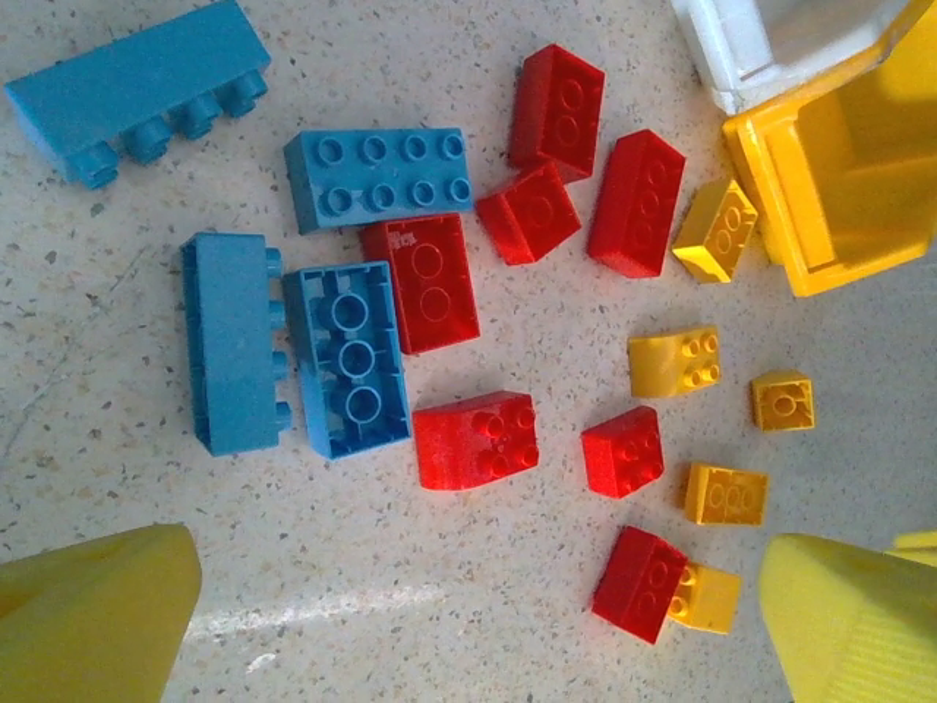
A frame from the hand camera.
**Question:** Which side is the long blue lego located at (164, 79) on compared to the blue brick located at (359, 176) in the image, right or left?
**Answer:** left

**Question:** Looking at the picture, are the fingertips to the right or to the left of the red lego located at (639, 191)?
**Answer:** left

